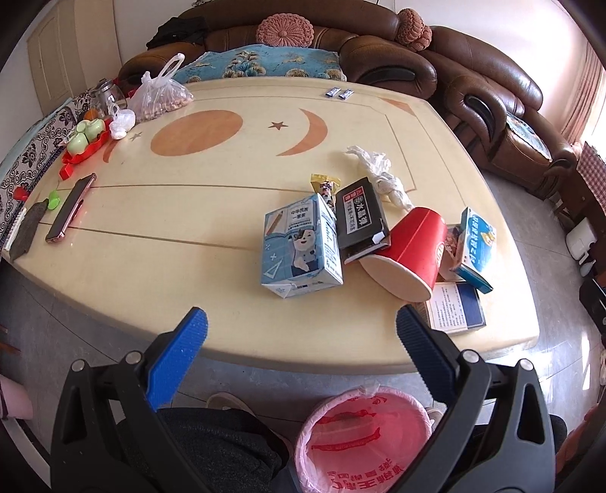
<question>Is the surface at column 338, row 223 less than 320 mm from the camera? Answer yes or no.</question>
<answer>Yes</answer>
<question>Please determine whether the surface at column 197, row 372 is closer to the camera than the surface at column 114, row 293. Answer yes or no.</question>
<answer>No</answer>
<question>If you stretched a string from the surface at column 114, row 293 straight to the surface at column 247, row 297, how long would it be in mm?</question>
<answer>179 mm</answer>
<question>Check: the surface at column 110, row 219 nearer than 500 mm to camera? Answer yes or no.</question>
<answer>Yes</answer>
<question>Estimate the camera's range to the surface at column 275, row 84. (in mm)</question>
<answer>572 mm</answer>
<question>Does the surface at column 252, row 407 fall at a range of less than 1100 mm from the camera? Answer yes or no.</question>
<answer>Yes</answer>
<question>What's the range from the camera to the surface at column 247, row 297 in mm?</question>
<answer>232 mm</answer>
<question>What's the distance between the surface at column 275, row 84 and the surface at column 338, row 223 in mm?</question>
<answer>562 mm</answer>
